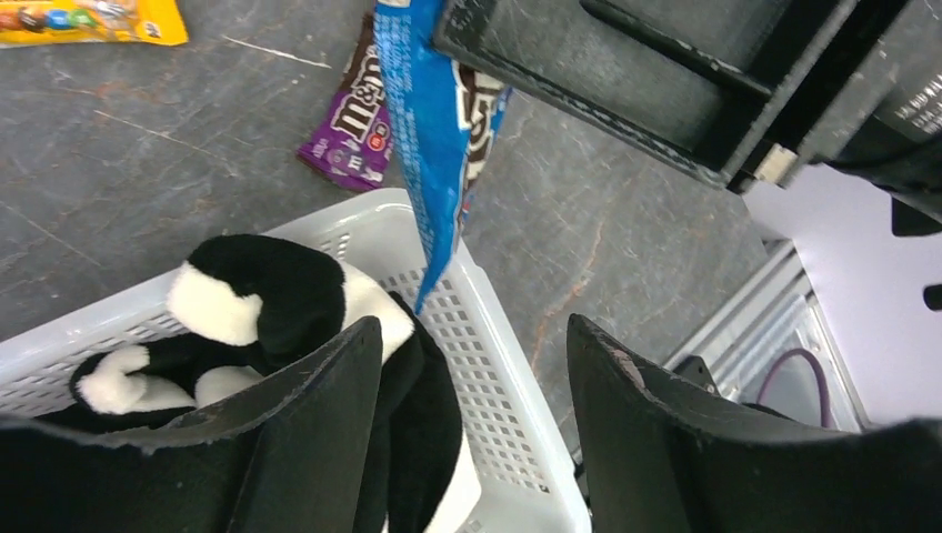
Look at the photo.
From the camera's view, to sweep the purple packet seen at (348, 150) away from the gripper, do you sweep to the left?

yes

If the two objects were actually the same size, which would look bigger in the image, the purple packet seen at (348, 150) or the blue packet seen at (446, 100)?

the blue packet

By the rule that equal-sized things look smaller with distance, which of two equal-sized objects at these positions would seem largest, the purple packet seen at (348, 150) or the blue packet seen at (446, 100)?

the blue packet

